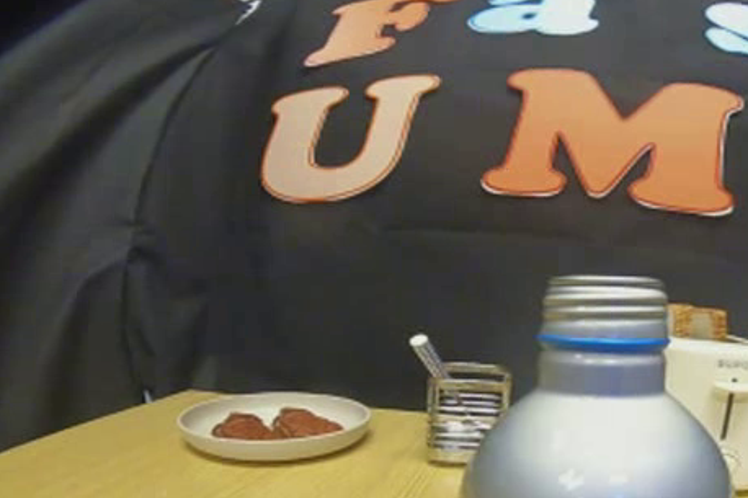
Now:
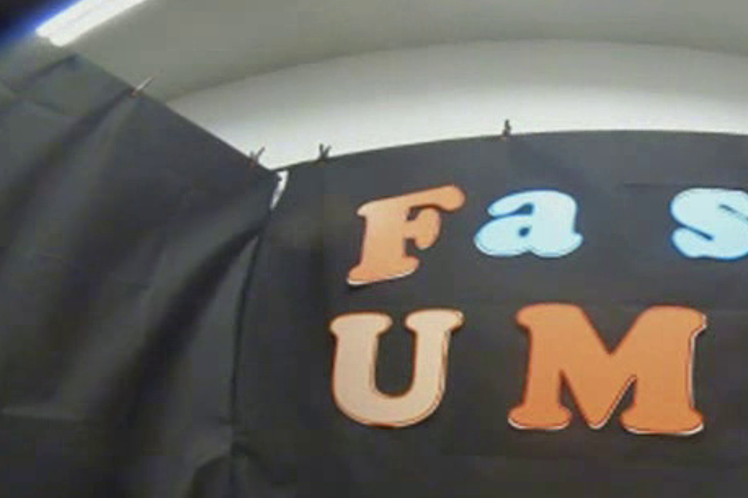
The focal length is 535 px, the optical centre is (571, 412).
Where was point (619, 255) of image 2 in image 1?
[642, 40]
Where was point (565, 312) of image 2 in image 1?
[572, 78]
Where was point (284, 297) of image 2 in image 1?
[226, 92]
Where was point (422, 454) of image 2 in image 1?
[359, 233]
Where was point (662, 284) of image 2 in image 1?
[691, 69]
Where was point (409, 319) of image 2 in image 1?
[371, 87]
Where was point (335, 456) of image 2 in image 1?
[251, 248]
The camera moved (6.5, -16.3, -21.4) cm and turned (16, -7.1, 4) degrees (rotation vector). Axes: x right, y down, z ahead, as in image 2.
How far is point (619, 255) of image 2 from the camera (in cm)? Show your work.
Same point in image 1: (642, 40)
Lens distortion: too large to triangulate
Estimated depth ~ 102.8 cm
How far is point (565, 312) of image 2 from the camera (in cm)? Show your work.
Same point in image 1: (572, 78)
Lens distortion: too large to triangulate
Estimated depth ~ 102.8 cm
